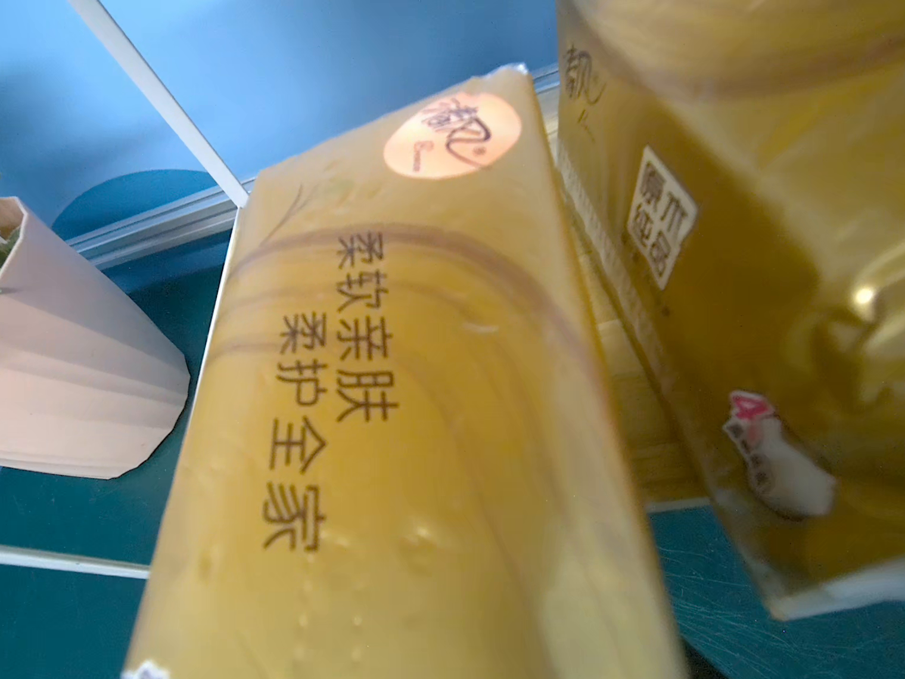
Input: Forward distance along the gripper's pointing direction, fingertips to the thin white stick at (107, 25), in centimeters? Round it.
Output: Roughly 15 centimeters
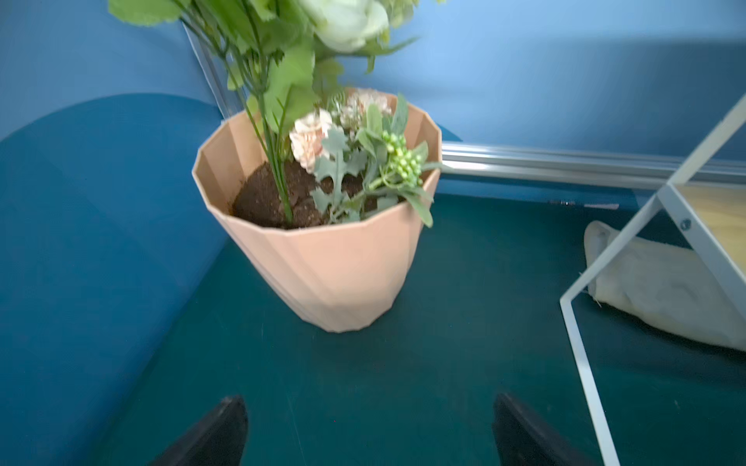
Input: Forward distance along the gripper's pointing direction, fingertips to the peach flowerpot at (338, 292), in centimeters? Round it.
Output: Roughly 10 centimeters
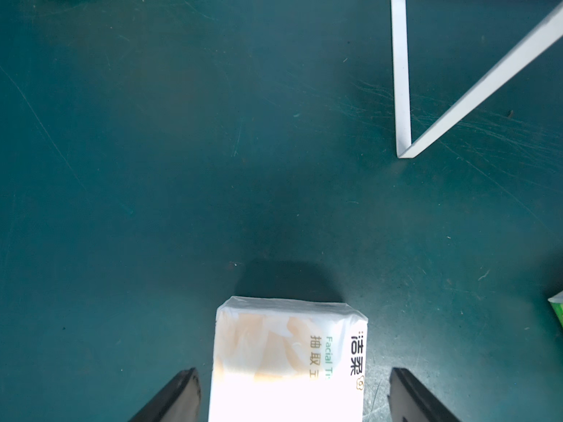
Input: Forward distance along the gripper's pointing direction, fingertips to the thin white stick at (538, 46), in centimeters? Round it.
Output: Roughly 4 centimeters
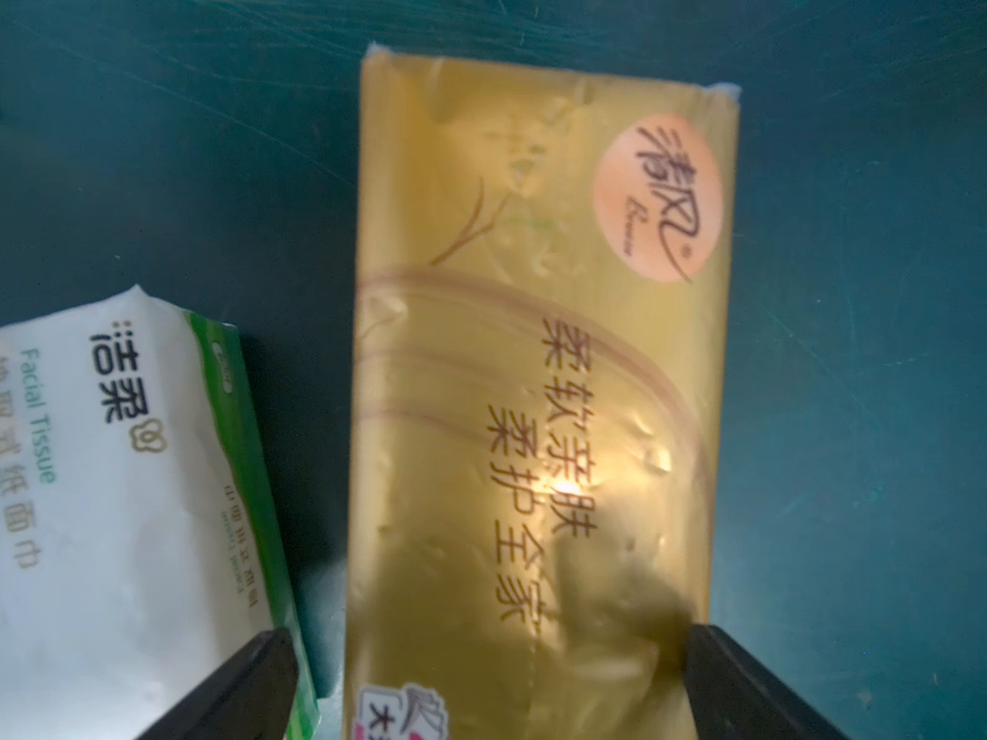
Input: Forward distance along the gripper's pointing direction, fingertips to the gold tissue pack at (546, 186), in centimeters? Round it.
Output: Roughly 3 centimeters
